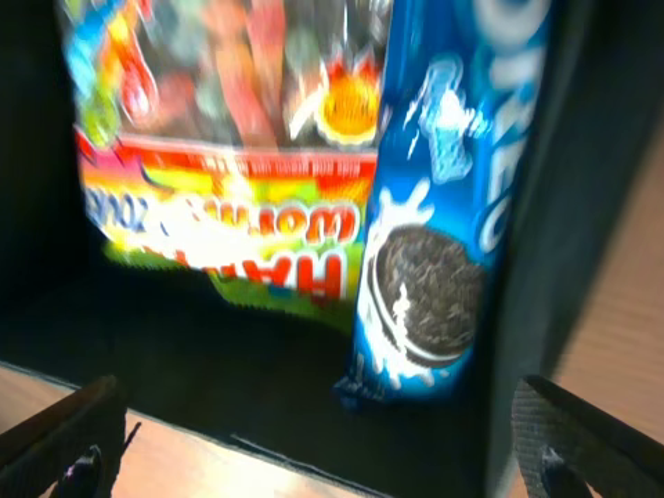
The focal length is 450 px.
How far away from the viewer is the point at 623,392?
7.21 inches

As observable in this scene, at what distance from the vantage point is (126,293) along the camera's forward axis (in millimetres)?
192

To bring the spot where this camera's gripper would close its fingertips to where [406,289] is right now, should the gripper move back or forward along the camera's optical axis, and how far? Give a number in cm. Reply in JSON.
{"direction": "forward", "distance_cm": 4.8}

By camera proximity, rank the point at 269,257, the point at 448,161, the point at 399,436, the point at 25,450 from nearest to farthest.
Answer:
1. the point at 25,450
2. the point at 448,161
3. the point at 399,436
4. the point at 269,257

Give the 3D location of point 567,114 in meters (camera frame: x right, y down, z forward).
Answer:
(0.071, -0.041, 0.138)

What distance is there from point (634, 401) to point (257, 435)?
0.494ft

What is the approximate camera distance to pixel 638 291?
168mm

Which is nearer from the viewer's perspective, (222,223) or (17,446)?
(17,446)

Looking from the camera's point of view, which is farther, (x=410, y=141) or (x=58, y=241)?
(x=58, y=241)

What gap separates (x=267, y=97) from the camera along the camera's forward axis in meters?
0.150

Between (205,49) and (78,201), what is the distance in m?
0.090

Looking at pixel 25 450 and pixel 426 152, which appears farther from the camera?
pixel 426 152

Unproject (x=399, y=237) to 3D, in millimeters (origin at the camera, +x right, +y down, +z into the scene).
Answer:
(20, -4, 139)

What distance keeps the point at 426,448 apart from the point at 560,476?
0.066m

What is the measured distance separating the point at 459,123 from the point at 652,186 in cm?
8.0

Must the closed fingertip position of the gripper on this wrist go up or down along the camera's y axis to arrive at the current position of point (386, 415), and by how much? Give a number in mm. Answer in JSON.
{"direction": "down", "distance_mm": 22}

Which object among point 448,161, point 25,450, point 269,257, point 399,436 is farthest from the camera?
point 269,257

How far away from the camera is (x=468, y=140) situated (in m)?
0.124

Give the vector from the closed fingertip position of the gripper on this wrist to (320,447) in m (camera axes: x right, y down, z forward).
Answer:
(0.000, 0.027, 0.045)

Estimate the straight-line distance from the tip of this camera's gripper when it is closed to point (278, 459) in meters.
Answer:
0.051

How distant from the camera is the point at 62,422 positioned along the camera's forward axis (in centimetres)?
7.1

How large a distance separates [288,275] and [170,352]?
0.053 m

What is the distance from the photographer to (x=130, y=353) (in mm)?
164

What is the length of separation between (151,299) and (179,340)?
30mm

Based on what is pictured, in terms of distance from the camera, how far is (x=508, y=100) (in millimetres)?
120

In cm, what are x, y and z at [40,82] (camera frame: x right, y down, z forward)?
(-10.7, -6.1, 15.9)

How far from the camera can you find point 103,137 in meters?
0.164
